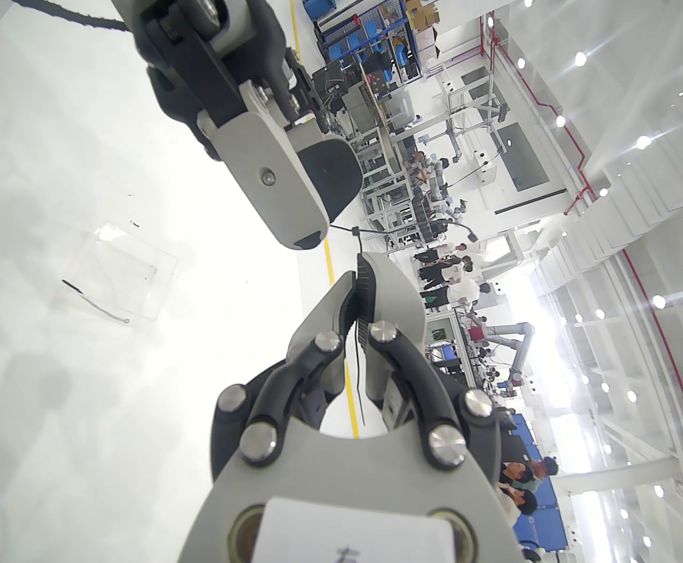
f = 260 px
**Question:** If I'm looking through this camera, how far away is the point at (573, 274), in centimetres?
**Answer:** 562.5 centimetres or so.

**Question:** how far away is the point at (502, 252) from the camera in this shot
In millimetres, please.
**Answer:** About 6871 millimetres.

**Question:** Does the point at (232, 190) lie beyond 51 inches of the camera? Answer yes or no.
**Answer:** no

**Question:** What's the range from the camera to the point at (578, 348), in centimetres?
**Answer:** Depth: 601.1 centimetres.

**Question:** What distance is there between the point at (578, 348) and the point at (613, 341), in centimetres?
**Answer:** It comes to 97.6 centimetres.

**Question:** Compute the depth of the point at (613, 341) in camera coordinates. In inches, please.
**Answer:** Somewhere near 201.5 inches.

